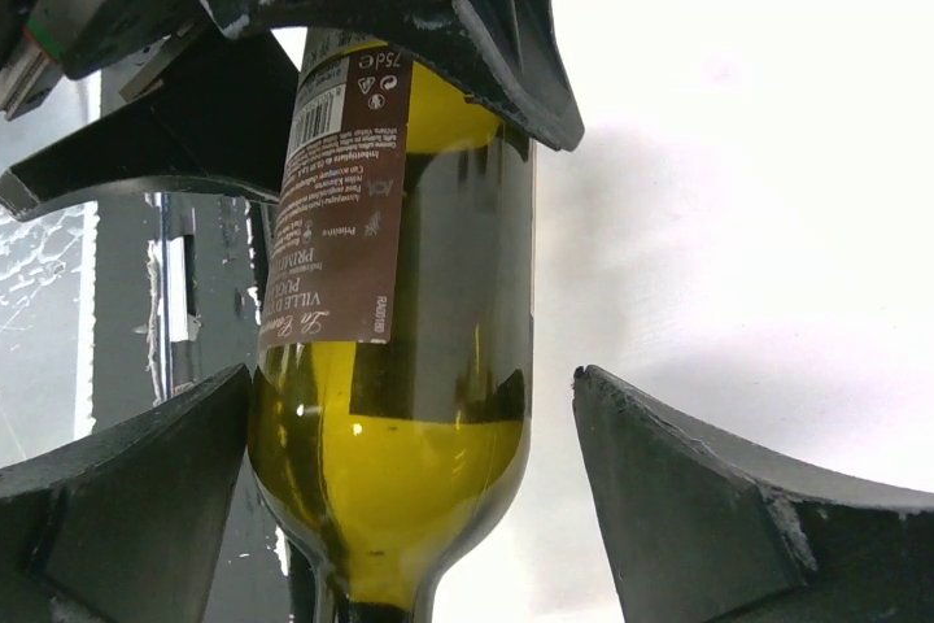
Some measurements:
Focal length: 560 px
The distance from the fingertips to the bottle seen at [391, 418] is 36 mm.
